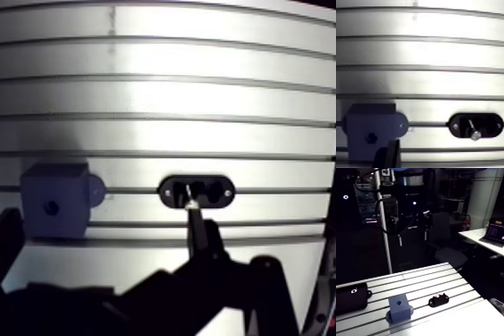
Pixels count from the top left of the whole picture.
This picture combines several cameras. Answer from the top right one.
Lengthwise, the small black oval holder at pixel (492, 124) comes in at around 4.0 inches.
